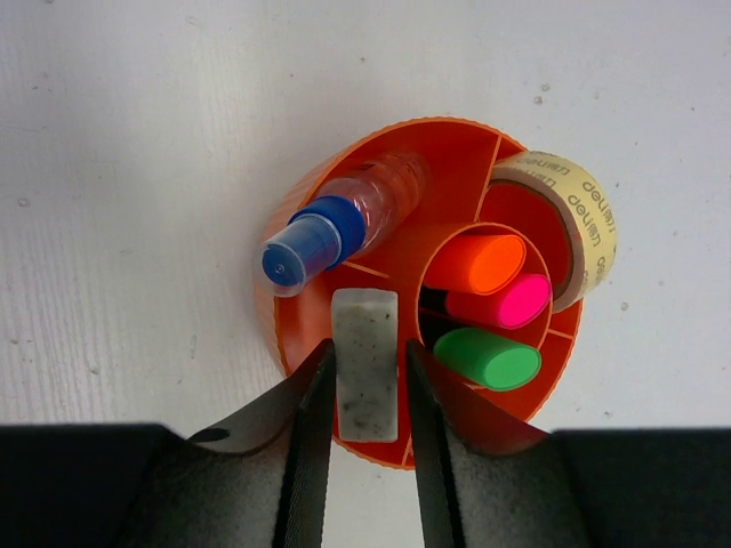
Does the extended centerline of the gripper come within 2 centimeters of the round orange organiser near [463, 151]? Yes or no?
Answer:
no
How far ahead, along the approach direction, is the round orange organiser from the gripper fingers (cm)?
Answer:
8.9 centimeters
